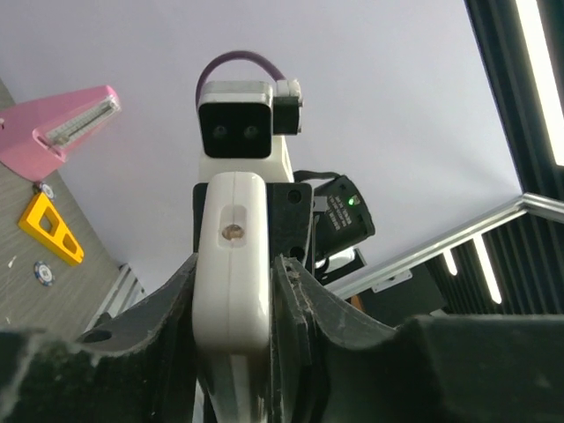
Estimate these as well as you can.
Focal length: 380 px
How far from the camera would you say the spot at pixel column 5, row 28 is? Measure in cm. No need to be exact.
Its depth is about 69 cm.
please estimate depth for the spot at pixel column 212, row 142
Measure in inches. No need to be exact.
Estimated at 9 in.
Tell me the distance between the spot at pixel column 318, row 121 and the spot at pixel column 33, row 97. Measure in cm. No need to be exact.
I get 60 cm.
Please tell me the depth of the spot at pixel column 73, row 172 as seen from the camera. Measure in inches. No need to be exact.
31 in, roughly.
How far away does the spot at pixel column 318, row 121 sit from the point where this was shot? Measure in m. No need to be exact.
That's 0.85 m.
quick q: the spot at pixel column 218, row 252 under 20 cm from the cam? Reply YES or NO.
YES.
